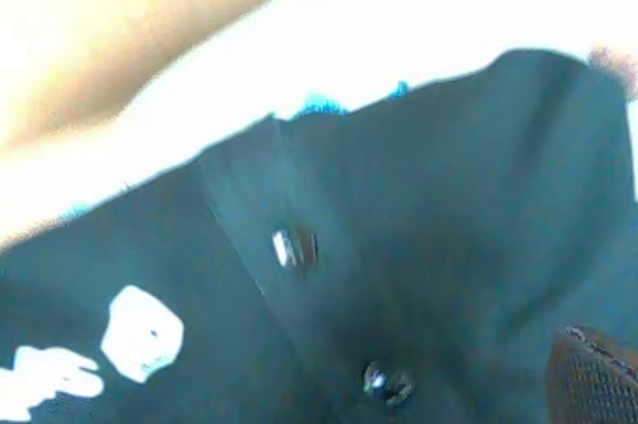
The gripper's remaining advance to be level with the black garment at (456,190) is 76 mm.
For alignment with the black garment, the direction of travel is right.
